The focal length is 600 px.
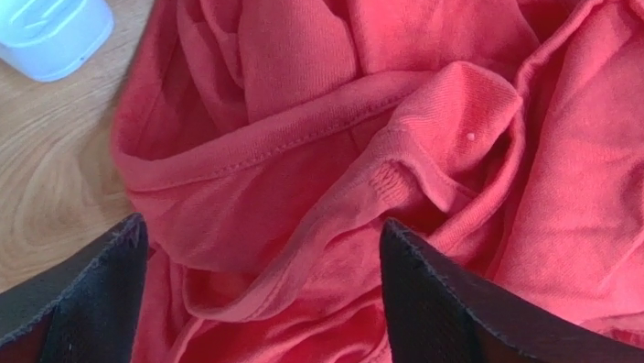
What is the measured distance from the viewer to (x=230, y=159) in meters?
0.15

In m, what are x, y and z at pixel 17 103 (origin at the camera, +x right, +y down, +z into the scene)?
(-0.089, -0.023, 0.165)

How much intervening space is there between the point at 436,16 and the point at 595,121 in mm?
54

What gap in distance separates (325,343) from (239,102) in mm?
77

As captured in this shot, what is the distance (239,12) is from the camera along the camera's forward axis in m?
0.16

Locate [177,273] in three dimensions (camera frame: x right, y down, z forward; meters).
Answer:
(-0.040, 0.026, 0.164)

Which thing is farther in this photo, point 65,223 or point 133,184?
point 65,223

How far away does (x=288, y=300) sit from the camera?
0.498 ft

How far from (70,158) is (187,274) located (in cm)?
5.4

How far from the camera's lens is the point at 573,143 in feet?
0.57

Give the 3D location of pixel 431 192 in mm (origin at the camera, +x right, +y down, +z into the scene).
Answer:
(28, 3, 157)

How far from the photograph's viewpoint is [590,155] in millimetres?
175

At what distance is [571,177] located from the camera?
0.570ft

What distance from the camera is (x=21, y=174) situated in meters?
0.17

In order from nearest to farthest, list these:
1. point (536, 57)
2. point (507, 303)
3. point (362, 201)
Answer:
point (507, 303) → point (362, 201) → point (536, 57)

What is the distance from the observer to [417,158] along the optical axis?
15.3 centimetres

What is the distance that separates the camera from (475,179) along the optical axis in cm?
16.8

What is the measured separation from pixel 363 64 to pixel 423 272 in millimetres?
68

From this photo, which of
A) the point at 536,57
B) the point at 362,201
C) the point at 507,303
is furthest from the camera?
the point at 536,57

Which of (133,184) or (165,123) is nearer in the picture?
(133,184)

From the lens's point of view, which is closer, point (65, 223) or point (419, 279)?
point (419, 279)

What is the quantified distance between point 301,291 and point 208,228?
0.098 feet
